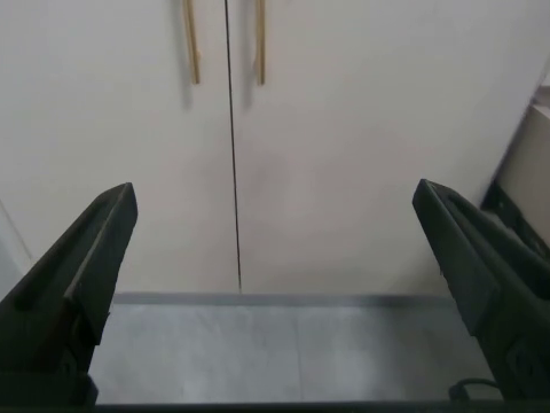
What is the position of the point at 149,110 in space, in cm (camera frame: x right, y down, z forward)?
(-17.7, -13.5, 51.2)

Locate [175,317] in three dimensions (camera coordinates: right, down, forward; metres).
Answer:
(-0.243, 0.271, 0.887)

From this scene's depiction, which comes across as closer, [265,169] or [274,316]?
[265,169]

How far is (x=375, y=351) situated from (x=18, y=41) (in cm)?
86.3

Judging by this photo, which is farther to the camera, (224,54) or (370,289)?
(370,289)

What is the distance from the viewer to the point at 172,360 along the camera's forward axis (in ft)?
2.645

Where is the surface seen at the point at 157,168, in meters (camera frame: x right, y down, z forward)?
(-0.186, -0.061, 0.576)

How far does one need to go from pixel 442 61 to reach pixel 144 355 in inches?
31.43

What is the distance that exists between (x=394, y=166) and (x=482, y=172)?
147 mm

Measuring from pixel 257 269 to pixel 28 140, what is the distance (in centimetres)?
46.4

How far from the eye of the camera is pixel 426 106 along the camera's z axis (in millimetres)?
532

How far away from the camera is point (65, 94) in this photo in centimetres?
48.7

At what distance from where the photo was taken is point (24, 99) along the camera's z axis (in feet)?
1.595

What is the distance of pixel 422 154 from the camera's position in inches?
23.05

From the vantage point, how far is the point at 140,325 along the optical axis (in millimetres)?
866

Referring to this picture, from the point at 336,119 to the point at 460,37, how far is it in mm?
179

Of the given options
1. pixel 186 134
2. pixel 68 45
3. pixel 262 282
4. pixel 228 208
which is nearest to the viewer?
pixel 68 45

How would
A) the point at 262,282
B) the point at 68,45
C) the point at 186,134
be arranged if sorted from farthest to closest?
1. the point at 262,282
2. the point at 186,134
3. the point at 68,45

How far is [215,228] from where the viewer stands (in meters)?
0.672

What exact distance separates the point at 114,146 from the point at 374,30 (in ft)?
1.293

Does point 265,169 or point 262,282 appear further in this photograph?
point 262,282

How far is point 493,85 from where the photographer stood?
51.8 centimetres

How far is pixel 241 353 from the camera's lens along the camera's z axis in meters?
0.827
